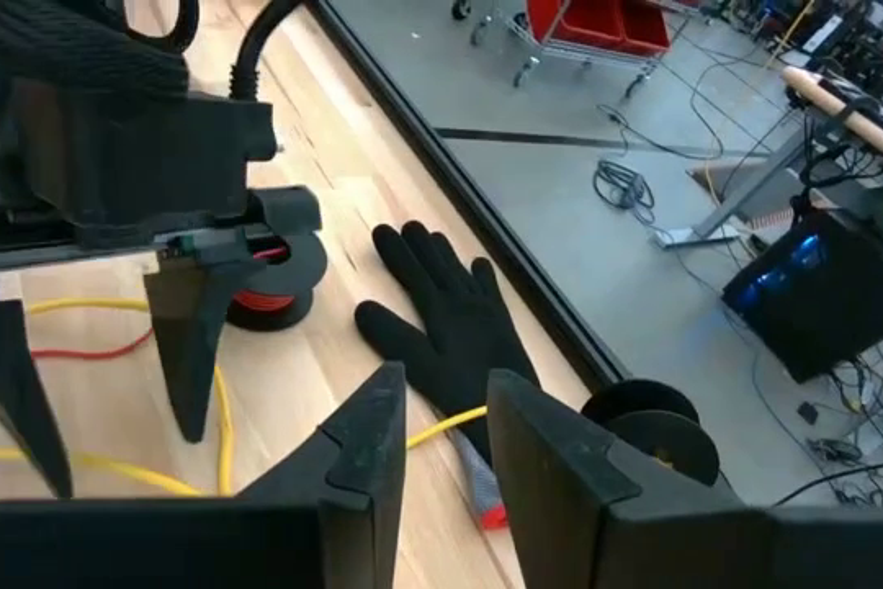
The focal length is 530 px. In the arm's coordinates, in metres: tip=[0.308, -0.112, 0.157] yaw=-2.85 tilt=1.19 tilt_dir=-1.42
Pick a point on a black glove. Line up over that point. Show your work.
Black glove: pixel (468, 344)
Where the gripper would land: below the picture
Error right in the picture ≈ 0.086 m
Error up in the picture ≈ 0.156 m
Picture right, in the arm's axes = (cos(yaw), sin(yaw)) = (cos(-2.85), sin(-2.85)) = (-0.958, -0.287)
Picture up, in the arm's axes = (-sin(yaw), cos(yaw)) = (0.287, -0.958)
Move = error right × picture right + error up × picture up = 0.086 × (-0.958, -0.287) + 0.156 × (0.287, -0.958) = (-0.038, -0.174) m
Target = tip + move = (0.308, -0.112) + (-0.038, -0.174) = (0.270, -0.286) m
Distance to move = √((-0.038)² + (-0.174)²) = 0.178 m
Lined up already (within 0.02 m)? 0.178 ≥ 0.02, so no
